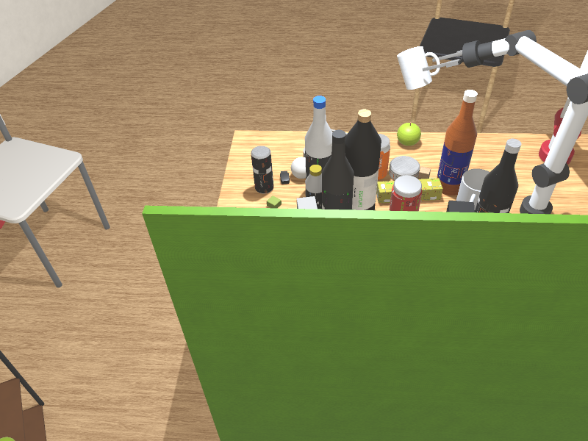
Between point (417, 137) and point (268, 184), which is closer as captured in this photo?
point (268, 184)

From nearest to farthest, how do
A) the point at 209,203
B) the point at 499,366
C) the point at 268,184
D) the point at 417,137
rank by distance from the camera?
the point at 499,366 → the point at 268,184 → the point at 417,137 → the point at 209,203

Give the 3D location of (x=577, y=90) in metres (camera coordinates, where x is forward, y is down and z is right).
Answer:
(1.128, -0.271, 0.592)

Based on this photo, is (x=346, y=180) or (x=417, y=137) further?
(x=417, y=137)

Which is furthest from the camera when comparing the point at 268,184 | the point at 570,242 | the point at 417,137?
the point at 417,137

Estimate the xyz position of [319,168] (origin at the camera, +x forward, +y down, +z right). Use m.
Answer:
(1.351, -0.130, 0.063)

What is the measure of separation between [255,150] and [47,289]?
1.521m

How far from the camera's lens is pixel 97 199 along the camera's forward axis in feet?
8.386

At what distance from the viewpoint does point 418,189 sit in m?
1.320

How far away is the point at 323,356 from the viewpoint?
1.251m

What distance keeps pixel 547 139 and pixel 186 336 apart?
3.934ft

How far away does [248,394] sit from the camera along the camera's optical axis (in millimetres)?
1417

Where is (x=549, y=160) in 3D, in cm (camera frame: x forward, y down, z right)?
(127.9, -14.2, 60.5)

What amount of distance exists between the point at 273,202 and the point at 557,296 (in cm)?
73.1

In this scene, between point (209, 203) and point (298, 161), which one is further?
point (209, 203)

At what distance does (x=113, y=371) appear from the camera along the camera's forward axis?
2154 millimetres

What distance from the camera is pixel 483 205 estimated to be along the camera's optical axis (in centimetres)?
126.3

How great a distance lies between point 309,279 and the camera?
1042mm

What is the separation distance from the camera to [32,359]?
2.204 meters

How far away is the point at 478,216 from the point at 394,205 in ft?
1.516

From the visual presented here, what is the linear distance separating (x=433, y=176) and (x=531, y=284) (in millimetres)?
582

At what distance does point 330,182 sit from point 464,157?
378 mm

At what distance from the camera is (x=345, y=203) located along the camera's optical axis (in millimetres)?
1307
